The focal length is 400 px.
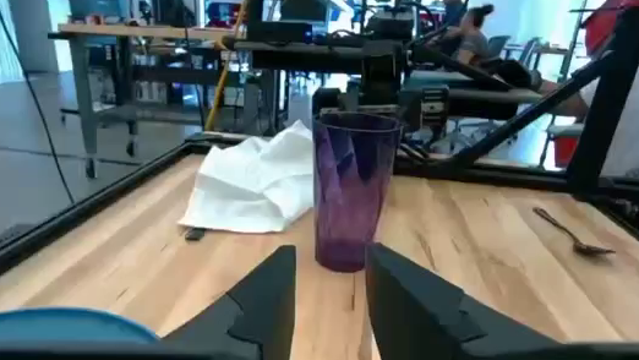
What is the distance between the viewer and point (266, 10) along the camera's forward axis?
110.4 cm

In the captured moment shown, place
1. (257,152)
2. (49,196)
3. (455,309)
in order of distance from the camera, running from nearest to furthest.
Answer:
(455,309), (257,152), (49,196)

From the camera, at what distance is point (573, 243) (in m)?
0.545

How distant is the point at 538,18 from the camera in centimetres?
460.2

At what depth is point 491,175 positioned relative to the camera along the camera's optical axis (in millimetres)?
745

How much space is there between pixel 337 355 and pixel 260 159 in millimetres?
362

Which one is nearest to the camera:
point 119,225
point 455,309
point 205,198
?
point 455,309

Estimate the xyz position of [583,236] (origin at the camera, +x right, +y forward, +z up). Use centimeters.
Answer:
(36.8, 57.0, -8.0)

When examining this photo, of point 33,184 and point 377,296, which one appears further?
point 33,184

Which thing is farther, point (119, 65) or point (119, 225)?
point (119, 65)

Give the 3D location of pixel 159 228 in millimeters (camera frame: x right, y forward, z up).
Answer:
(-202, 486, -61)

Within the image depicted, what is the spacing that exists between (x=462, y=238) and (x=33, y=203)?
2534mm

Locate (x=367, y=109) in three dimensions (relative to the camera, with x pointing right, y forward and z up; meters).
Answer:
(0.065, 0.552, 0.096)

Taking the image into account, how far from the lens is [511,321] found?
66 mm

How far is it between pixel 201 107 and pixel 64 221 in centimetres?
275.1

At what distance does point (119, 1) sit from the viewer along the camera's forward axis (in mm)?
3609

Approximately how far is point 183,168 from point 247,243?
29.4 cm

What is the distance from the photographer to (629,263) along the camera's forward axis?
0.504m

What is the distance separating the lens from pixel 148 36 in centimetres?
237.8

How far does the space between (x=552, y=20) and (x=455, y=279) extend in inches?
203.13

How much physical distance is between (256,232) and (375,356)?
0.762 feet

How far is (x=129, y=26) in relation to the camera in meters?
2.404

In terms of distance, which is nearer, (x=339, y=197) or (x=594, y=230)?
(x=339, y=197)
